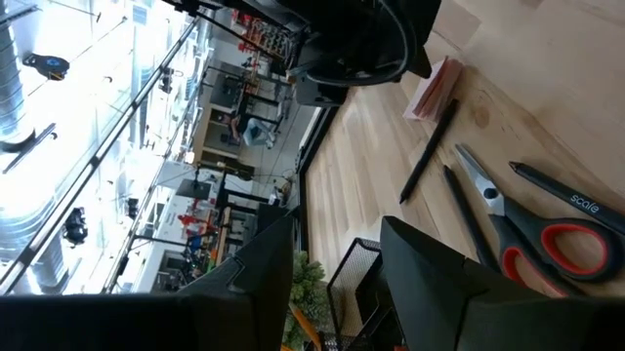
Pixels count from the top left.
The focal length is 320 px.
Reaching the black pen @ column 450, row 111 means the fingers travel 6 inches right, 0 inches up and 11 inches forward.
To be in line with the scissors @ column 528, row 232, the fingertips should slide 6 inches right.
Measured along the approach axis, the fingertips are short of the scissors @ column 528, row 232 by 5 inches.
